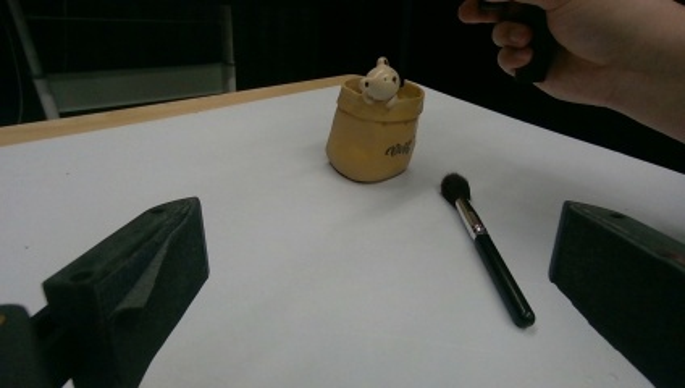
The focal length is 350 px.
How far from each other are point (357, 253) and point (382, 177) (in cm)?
9.7

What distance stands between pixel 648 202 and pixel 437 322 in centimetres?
31.3

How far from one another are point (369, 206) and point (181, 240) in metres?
0.23

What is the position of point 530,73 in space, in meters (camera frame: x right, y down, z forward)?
(0.150, -0.096, 0.278)

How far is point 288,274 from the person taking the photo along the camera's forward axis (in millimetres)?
221

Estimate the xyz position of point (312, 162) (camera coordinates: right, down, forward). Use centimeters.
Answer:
(-3.0, -3.1, 34.6)

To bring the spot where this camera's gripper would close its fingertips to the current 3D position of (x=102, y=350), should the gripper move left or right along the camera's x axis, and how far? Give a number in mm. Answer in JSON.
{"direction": "left", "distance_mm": 47}

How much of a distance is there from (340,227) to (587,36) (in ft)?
0.69

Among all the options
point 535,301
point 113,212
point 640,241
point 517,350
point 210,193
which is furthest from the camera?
point 210,193

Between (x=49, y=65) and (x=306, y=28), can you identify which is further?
(x=306, y=28)

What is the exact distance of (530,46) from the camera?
0.27 m

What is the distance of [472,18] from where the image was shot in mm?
283

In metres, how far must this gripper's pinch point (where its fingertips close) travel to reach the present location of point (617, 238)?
0.06

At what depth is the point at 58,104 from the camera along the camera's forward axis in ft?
4.48

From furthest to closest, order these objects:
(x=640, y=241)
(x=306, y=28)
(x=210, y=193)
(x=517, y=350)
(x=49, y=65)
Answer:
(x=306, y=28) → (x=49, y=65) → (x=210, y=193) → (x=517, y=350) → (x=640, y=241)

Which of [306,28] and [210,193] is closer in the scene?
[210,193]

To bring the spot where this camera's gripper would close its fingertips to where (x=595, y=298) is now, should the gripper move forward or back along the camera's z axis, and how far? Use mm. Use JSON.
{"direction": "back", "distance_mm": 37}

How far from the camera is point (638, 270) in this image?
67 millimetres

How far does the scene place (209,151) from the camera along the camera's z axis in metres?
0.34

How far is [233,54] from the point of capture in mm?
1687

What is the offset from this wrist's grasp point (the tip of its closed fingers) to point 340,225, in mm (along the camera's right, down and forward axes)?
(-12, 16, 154)

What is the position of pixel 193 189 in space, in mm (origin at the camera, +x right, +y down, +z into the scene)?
(-122, -4, 284)

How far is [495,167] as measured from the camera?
0.39 m

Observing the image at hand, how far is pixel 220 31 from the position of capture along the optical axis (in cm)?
163.9

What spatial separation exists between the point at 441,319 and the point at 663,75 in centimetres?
21.0

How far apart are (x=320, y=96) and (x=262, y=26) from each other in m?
1.66

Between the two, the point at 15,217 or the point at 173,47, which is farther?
the point at 173,47
